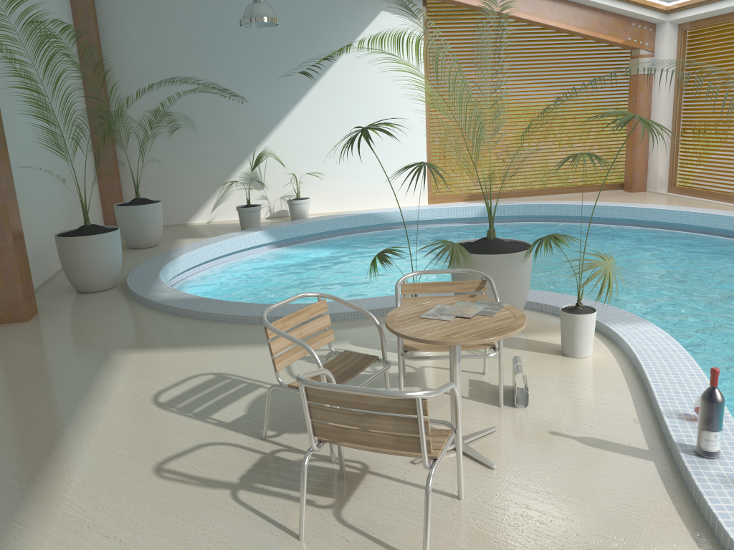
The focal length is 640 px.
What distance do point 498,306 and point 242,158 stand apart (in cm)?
862

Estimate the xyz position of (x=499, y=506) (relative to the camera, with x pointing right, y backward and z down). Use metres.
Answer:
(0.59, -2.84, 1.04)

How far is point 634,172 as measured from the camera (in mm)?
12199

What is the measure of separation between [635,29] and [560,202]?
3590mm

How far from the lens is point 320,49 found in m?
10.9

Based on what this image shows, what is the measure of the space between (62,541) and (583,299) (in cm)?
431

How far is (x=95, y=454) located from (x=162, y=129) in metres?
8.31

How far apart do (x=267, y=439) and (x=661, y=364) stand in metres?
2.52

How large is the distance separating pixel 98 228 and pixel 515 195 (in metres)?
8.05

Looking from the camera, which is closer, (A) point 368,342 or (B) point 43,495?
(B) point 43,495

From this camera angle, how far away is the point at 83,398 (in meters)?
4.20

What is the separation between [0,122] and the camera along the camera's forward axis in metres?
5.75

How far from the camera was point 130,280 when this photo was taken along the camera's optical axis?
23.1ft

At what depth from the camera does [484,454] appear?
129 inches

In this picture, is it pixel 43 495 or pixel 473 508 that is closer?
pixel 473 508

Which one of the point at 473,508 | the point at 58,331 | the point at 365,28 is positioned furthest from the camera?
the point at 365,28

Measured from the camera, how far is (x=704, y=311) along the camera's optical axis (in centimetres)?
608

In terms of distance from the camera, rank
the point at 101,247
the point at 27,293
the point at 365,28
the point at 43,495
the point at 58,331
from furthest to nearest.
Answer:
the point at 365,28, the point at 101,247, the point at 27,293, the point at 58,331, the point at 43,495

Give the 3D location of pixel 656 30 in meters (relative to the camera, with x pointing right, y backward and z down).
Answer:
(5.28, -11.61, -4.47)

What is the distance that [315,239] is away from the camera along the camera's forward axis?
10.6 meters

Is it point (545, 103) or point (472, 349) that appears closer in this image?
point (472, 349)

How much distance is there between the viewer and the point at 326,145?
37.2ft

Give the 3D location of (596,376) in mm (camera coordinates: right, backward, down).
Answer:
(1490, -4136, 660)
